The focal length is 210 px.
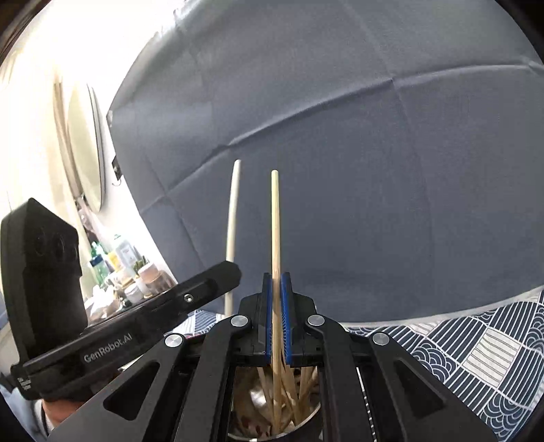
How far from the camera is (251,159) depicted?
25.1cm

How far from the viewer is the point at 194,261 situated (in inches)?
16.53

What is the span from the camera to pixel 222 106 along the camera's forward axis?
0.237 metres

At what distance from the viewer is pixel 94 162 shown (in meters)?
0.481

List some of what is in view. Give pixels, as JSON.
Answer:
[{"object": "wooden chopstick", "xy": [276, 239]}, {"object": "white chopstick", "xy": [232, 218]}]

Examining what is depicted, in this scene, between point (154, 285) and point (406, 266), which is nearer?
point (406, 266)

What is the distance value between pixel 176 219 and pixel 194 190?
0.331 ft

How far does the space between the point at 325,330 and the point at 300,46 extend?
9.56 inches

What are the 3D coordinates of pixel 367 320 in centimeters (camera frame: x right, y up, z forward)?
(14.6, -15.0, 27.5)

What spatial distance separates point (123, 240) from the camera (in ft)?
1.880

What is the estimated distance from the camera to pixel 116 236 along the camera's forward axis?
56.9 cm

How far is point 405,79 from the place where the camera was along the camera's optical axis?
13.4 centimetres

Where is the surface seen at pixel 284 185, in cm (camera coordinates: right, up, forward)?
(1.5, 4.2, 24.5)

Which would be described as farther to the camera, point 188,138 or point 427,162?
point 188,138

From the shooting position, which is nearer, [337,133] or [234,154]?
[337,133]

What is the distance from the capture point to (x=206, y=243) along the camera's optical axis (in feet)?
1.213

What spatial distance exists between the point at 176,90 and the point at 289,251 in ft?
0.986

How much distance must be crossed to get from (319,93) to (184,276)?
1.580 feet
